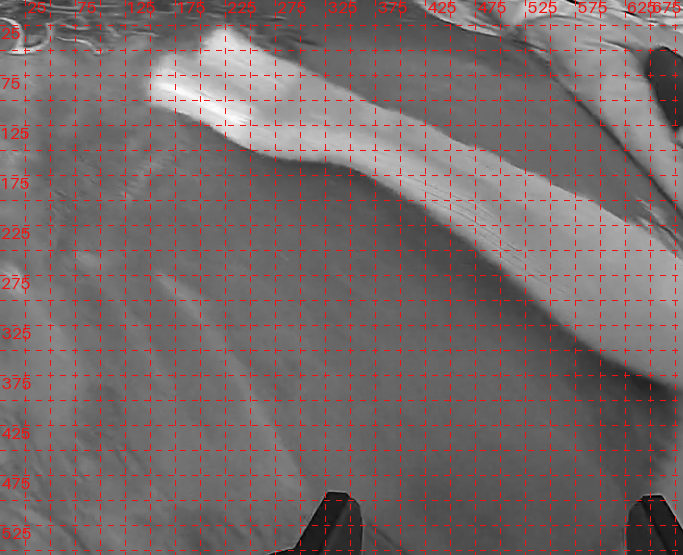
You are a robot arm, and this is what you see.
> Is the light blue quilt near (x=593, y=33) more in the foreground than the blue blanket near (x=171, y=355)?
No.
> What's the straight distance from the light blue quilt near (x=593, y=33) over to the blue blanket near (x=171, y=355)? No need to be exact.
~56cm
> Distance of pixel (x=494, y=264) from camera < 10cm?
No.
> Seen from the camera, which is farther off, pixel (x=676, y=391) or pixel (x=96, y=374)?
Probably pixel (x=676, y=391).
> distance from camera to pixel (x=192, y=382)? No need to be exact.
Its depth is about 16cm.
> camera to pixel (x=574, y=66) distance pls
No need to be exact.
Somewhere near 52cm.
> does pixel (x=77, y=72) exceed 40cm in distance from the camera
No.
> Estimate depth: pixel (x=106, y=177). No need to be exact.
20cm or so.
